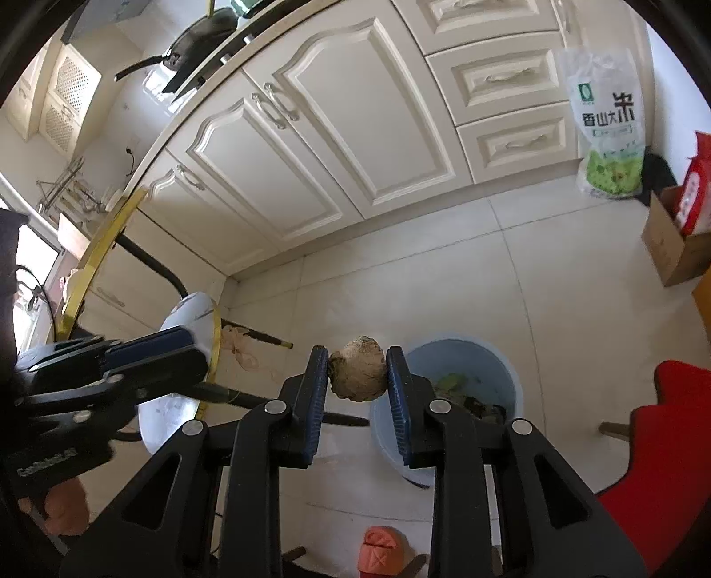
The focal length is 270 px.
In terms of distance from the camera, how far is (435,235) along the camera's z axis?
864mm

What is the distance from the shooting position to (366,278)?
0.923 meters

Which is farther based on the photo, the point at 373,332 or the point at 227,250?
the point at 227,250

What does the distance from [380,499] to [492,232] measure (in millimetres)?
812

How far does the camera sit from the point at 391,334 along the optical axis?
30.08 inches

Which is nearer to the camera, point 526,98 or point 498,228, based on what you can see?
point 526,98

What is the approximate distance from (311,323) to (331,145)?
1.925 ft

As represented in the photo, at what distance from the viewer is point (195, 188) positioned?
2.704 feet

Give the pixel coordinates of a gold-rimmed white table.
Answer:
(106,235)

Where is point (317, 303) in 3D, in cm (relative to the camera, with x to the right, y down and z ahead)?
(-13.0, 6.0, 98.0)

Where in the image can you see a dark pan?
(195, 40)

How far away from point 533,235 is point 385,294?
0.498 metres

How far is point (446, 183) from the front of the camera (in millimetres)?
784

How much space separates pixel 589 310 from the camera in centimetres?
49.2

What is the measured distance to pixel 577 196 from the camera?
63.4 cm

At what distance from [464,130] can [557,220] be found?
39.0 cm

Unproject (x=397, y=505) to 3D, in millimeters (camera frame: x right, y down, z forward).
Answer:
(104, 520, 496)

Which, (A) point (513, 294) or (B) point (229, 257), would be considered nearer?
(A) point (513, 294)

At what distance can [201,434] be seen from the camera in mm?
63
